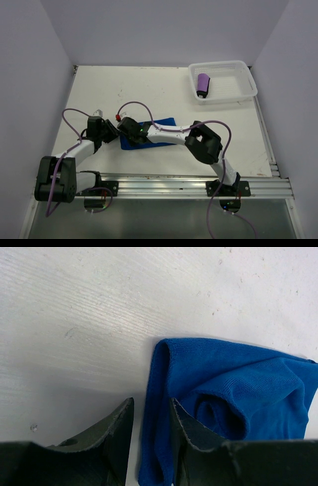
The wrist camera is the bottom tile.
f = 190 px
How far is the spot at pixel x=181, y=258 located from the blue towel at x=233, y=376?
Options: 196 millimetres | 368 millimetres | 105 millimetres
=> 105 millimetres
Is the blue towel at x=233, y=376 in front of the spot at pixel x=21, y=270, as seen from the camera?
Options: No | Yes
=> No
How do the spot at pixel x=181, y=258 and the spot at pixel x=94, y=333 compare, which is closer to the camera?
Options: the spot at pixel x=94, y=333 | the spot at pixel x=181, y=258
=> the spot at pixel x=94, y=333
distance camera the spot at pixel x=147, y=348
Options: 278 millimetres | 517 millimetres | 149 millimetres
=> 149 millimetres
what depth is the spot at pixel x=139, y=425 at
Options: 251 millimetres | 160 millimetres
=> 160 millimetres
Judging from the image, how far is the spot at pixel x=94, y=361 from the spot at pixel x=94, y=333?
Options: 19 millimetres | 35 millimetres
=> 19 millimetres
The spot at pixel x=94, y=361 vs the spot at pixel x=131, y=396, which is nearer the lens?
Options: the spot at pixel x=131, y=396 | the spot at pixel x=94, y=361
=> the spot at pixel x=94, y=361
